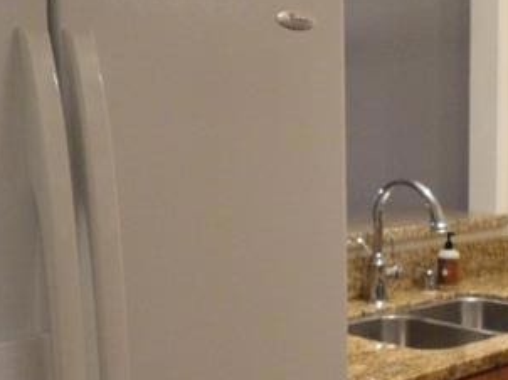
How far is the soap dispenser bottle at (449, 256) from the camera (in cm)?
272.7
